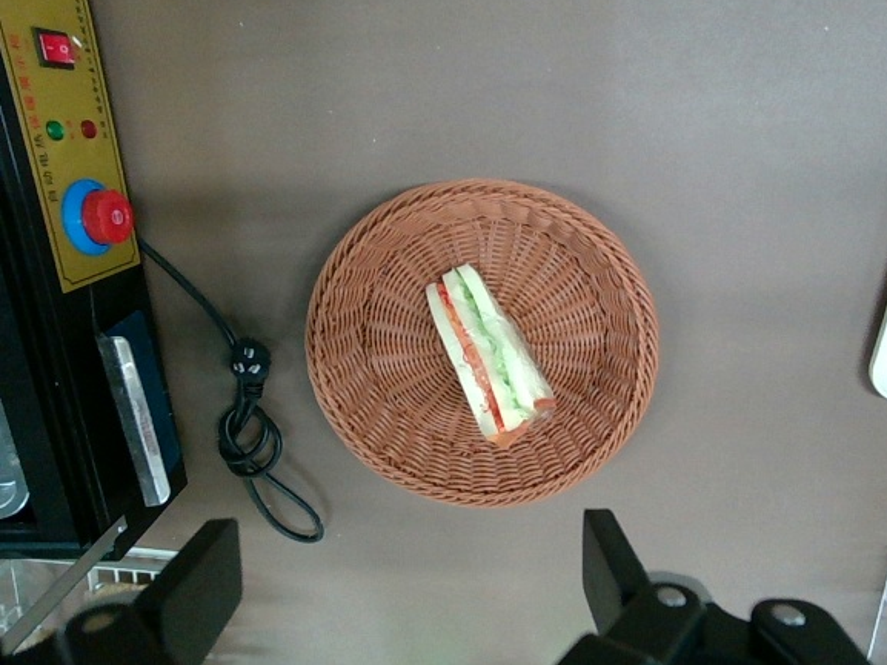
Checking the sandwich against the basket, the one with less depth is the sandwich.
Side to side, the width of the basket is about 29.5 cm.
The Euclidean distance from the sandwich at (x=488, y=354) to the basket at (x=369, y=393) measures 14.9 cm.
